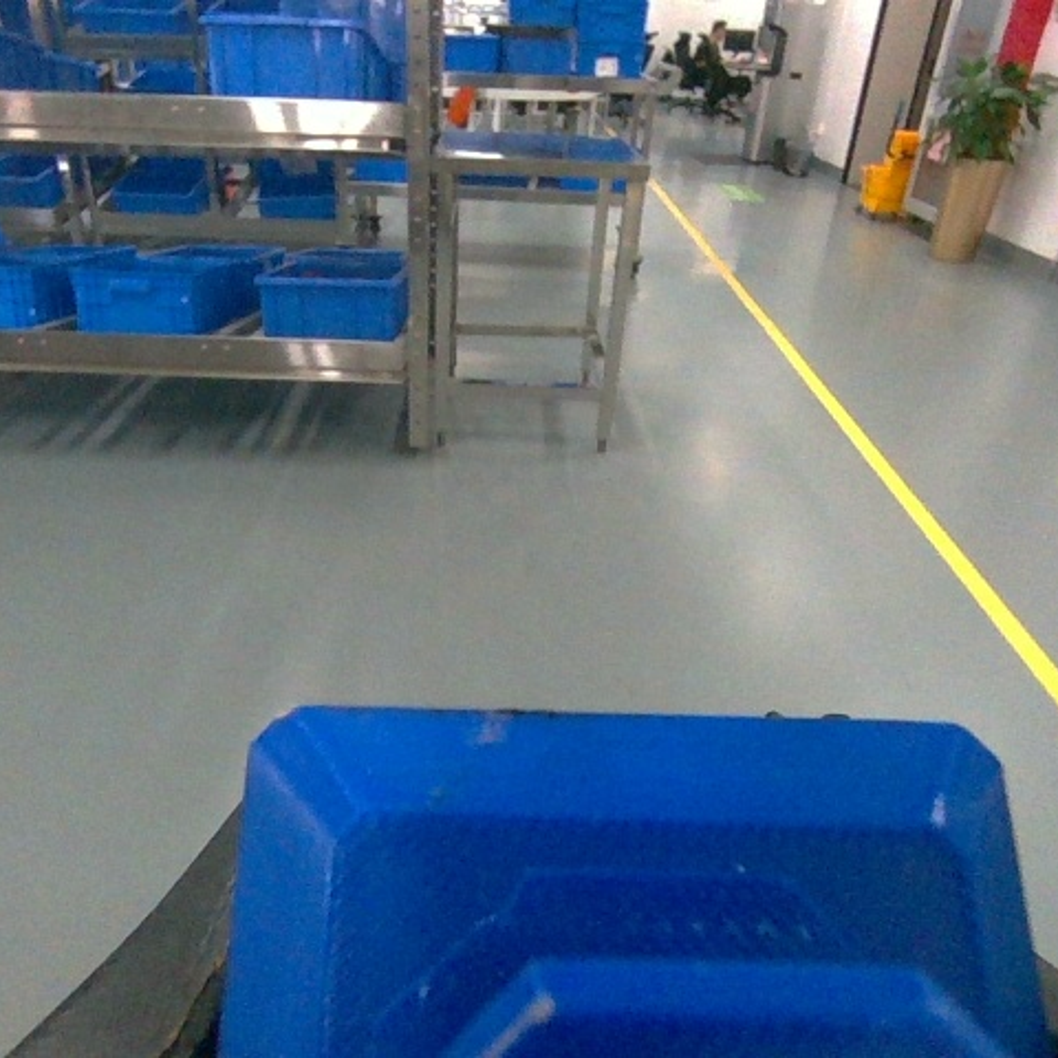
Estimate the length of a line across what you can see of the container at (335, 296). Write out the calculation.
Real span ≈ 36.5 cm
Edge pixels: (261, 296), (406, 296)
Span in the image = 406 - 261 = 145 px
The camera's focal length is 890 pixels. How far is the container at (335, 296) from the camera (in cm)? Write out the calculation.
Depth = focal length × real span / span in the image = 890 × 36.5 / 145 = 224.0 cm
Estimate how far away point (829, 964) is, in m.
0.061
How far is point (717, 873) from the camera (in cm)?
6.5
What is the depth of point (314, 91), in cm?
196.6
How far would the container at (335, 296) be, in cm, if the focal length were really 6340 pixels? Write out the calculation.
Depth = focal length × real span / span in the image = 6340 × 36.5 / 145 = 1595.9 cm
